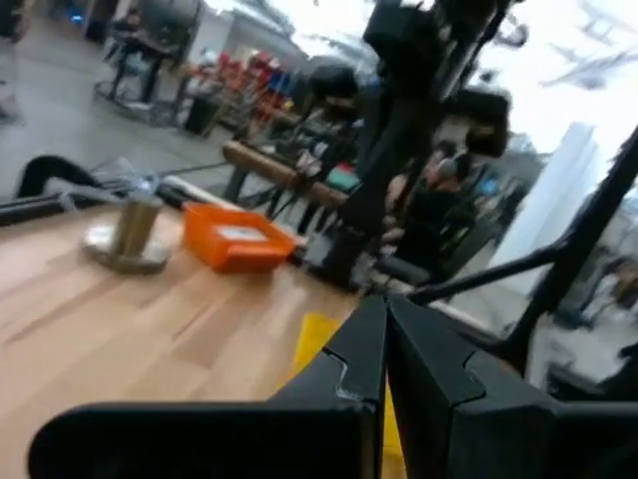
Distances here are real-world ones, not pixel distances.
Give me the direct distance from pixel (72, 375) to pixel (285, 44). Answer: roughly 489 centimeters
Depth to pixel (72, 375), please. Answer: Depth: 34 centimeters.
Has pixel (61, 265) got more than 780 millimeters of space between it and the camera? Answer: No.
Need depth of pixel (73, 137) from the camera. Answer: Around 376 centimeters.
